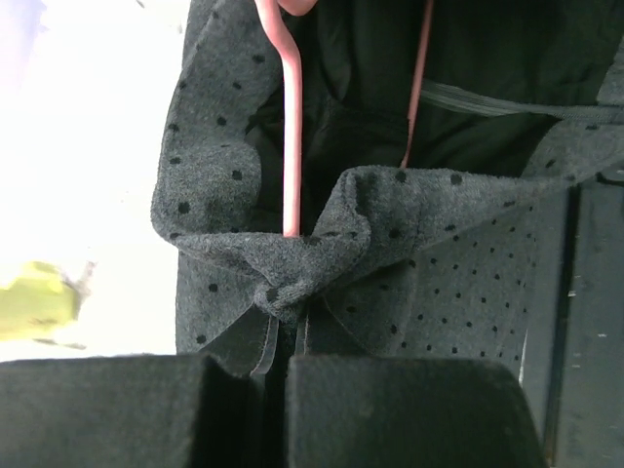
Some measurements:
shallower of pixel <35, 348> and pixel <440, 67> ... pixel <440, 67>
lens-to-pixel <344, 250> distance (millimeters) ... 100
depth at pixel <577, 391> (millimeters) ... 300
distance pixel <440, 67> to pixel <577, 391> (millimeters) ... 277
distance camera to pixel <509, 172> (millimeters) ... 176
